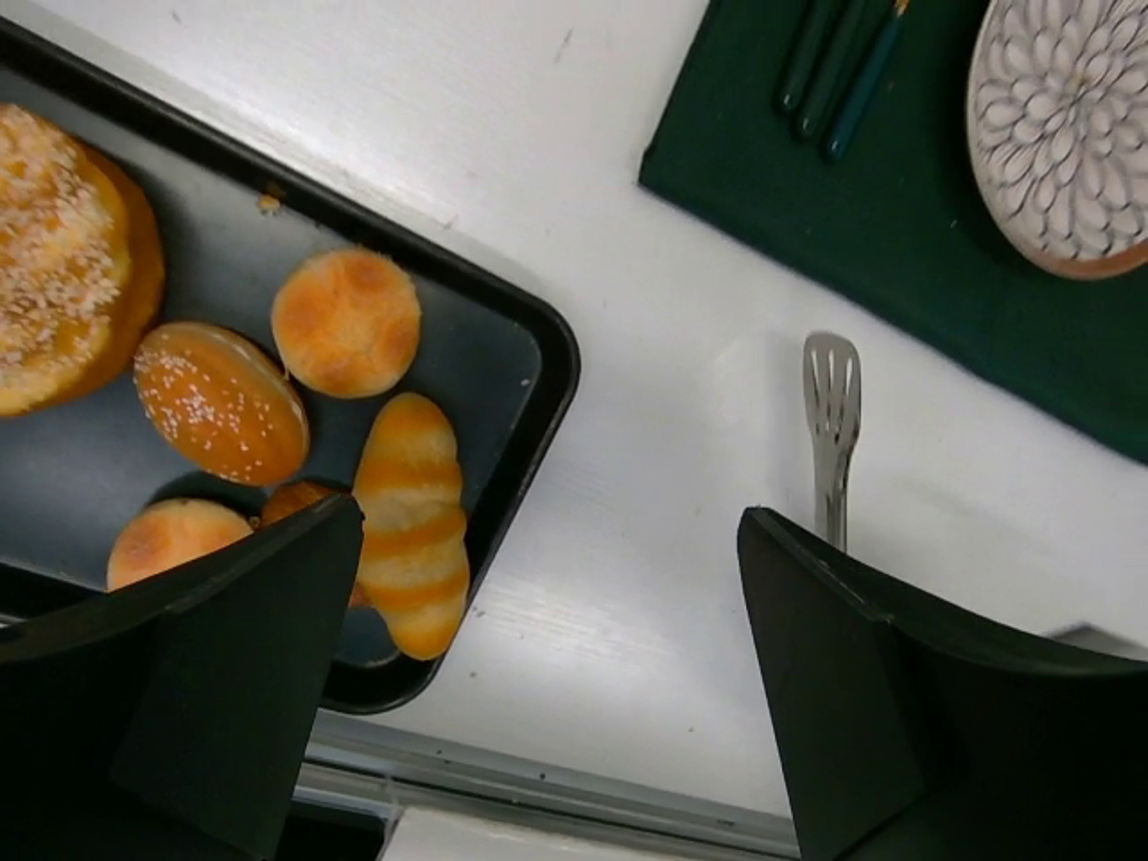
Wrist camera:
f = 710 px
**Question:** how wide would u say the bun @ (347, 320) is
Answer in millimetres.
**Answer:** 65 mm

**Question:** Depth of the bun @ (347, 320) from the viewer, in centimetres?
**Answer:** 31.0 cm

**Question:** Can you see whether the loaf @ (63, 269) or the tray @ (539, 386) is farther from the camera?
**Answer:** The tray

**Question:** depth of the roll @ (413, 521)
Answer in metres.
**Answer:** 0.330 m

